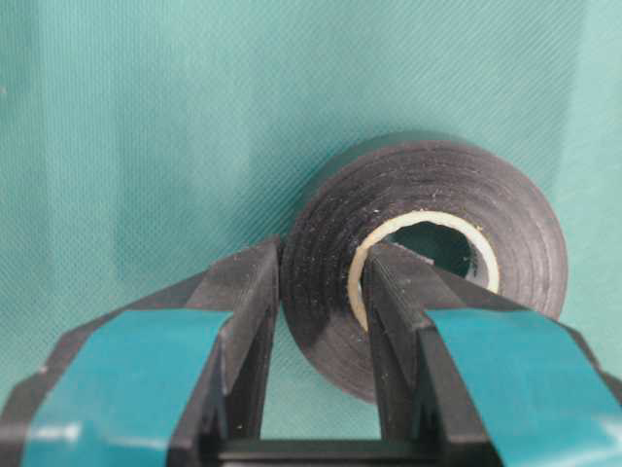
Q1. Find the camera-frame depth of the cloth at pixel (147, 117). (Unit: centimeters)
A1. 16.4cm

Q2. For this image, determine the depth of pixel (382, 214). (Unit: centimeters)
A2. 14.3cm

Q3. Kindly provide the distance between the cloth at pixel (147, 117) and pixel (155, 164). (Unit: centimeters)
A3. 1.3cm

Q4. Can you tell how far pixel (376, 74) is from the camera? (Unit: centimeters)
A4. 16.4cm

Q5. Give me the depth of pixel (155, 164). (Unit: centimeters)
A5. 16.7cm

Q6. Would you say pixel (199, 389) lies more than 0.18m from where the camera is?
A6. no

